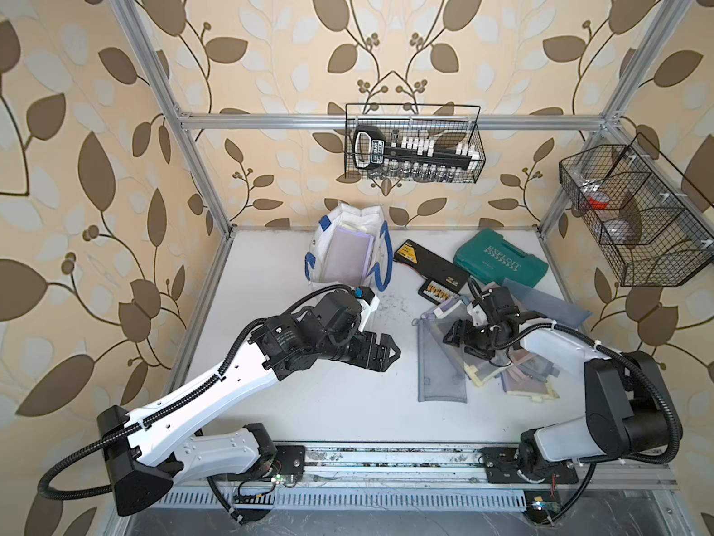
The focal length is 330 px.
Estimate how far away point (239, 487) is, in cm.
72.3
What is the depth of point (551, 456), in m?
0.62
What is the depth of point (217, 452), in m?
0.56
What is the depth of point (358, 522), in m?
0.69
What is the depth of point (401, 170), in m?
0.91
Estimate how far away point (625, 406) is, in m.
0.44
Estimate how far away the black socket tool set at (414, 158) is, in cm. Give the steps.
Edges: (409, 177), (418, 138)
True size ≈ 10.5 cm
Size in pixels = √((418 − 409)² + (177 − 138)²) = 40 px
Distance from the camera = focal length × true size / size in pixels = 330 × 10.5 / 40 = 86.6 cm
